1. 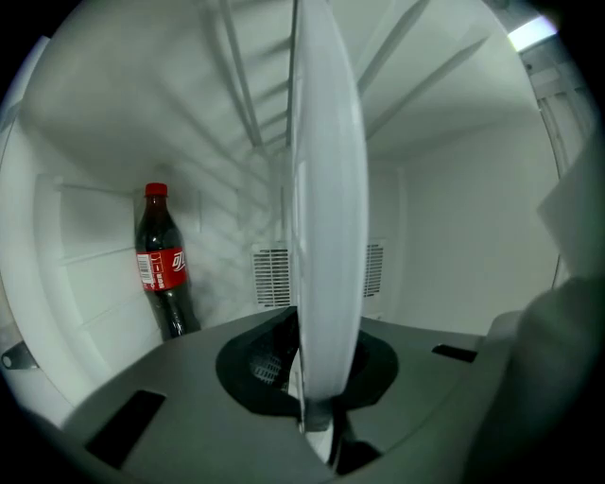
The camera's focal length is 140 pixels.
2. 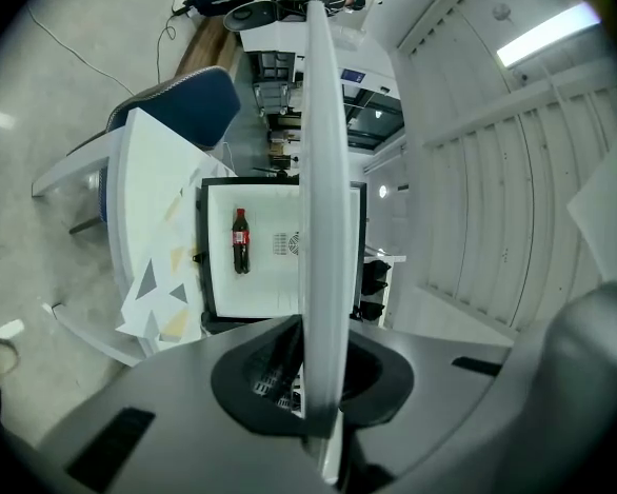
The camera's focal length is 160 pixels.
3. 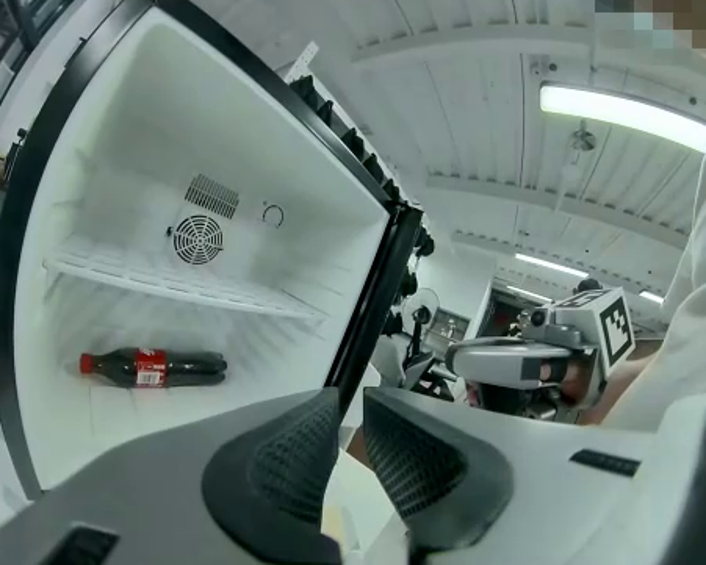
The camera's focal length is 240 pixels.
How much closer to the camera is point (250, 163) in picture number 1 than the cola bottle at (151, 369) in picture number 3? 106 mm
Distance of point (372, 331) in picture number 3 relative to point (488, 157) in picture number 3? 2533 mm
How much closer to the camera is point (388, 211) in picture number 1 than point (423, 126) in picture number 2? 1257 mm
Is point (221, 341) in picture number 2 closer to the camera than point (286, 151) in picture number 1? yes
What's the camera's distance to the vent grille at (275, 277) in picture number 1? 189 mm
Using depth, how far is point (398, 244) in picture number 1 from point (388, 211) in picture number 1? 56 mm
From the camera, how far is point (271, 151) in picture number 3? 250 mm
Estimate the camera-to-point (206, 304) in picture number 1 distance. 182 mm
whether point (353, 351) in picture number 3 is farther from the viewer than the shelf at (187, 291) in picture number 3 yes
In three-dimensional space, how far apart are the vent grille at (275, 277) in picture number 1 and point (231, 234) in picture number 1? 82 mm
